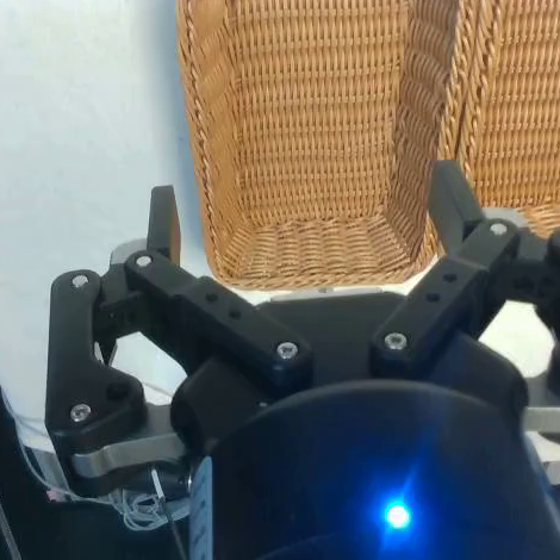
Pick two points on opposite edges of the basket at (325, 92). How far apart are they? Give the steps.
Real span ≈ 19.7 cm
Opposite edges: (191, 138), (455, 138)
Span in pixels = 455 − 191 = 264 px
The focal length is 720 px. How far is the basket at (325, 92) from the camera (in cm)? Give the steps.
Depth = focal length × real span / span in pixels = 720 × 19.7 / 264 = 53.7 cm
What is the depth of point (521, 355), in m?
0.82
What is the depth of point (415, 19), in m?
0.53
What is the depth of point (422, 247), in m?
0.61
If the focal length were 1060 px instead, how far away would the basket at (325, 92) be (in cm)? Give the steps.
Depth = focal length × real span / span in pixels = 1060 × 19.7 / 264 = 79.1 cm
